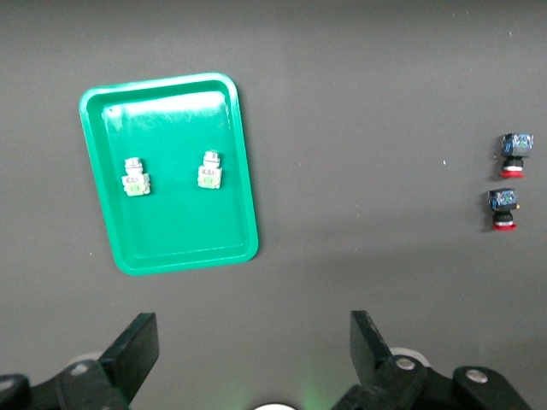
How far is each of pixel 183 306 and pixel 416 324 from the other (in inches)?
18.63

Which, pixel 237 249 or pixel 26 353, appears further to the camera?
pixel 26 353

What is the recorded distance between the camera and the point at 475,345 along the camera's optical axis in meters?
0.689

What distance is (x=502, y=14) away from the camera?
1.829 feet

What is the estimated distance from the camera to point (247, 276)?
25.24 inches

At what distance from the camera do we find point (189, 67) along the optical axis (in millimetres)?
559

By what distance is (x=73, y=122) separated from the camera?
57.2 cm

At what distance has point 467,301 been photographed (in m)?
0.667

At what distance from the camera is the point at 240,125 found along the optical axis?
0.552m

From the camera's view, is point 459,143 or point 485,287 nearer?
point 459,143

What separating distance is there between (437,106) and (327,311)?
0.436 metres

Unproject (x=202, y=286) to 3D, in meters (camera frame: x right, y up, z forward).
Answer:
(-0.144, -0.151, 0.642)

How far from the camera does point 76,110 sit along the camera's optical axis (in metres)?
0.568

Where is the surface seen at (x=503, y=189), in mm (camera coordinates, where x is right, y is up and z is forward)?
(418, 36, 603)

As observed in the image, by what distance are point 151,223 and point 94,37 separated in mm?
328

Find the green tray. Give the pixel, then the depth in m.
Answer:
(172,248), 0.623 m

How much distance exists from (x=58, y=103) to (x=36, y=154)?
0.325 feet
